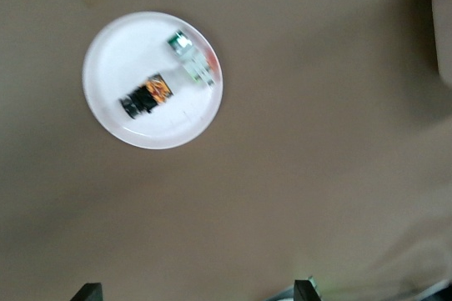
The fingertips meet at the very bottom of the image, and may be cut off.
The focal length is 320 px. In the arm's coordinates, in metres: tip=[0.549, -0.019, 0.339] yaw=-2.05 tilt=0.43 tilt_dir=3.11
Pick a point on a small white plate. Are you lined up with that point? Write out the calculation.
Small white plate: at (130, 50)
Spot straight below the gripper: (166, 103)
Error right in the picture ≈ -0.041 m
Error up in the picture ≈ 0.075 m
Picture right, in the arm's axes = (cos(yaw), sin(yaw)) = (cos(-2.05), sin(-2.05)) = (-0.461, -0.887)
Picture up, in the arm's axes = (-sin(yaw), cos(yaw)) = (0.887, -0.461)
Move = error right · picture right + error up · picture up = -0.041 · (-0.461, -0.887) + 0.075 · (0.887, -0.461) = (0.085, 0.002) m
Goal = tip + move = (0.549, -0.019) + (0.085, 0.002) = (0.634, -0.017) m
Length of the move = √(0.085² + 0.002²) = 0.085 m
Lined up (within 0.02 m)? 0.085 ≥ 0.02, so no
